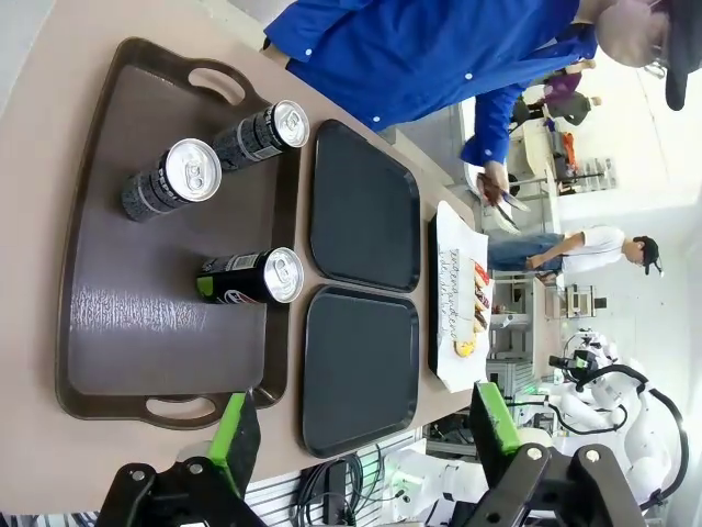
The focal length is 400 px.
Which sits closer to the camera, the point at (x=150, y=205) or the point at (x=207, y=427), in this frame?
the point at (x=150, y=205)
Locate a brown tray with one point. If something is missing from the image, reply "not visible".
(x=132, y=328)
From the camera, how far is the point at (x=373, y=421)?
680 mm
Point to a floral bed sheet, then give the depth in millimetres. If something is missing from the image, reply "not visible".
not visible
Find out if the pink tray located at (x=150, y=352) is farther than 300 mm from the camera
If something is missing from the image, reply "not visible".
not visible
